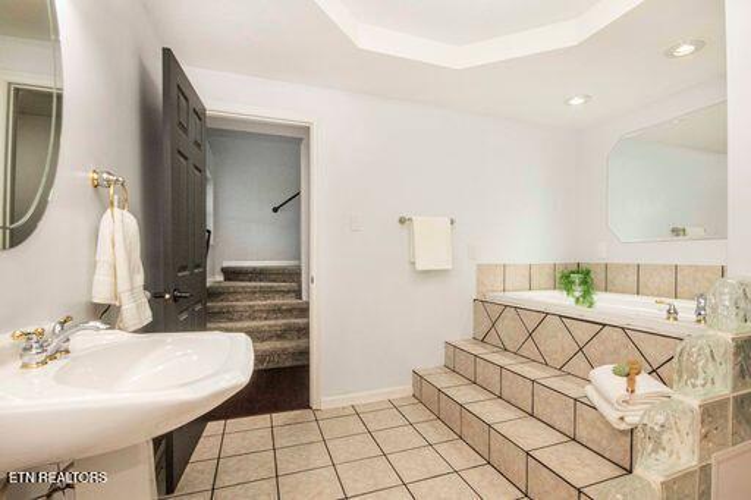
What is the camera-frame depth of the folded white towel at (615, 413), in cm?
133.5
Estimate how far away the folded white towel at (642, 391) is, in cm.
136.4
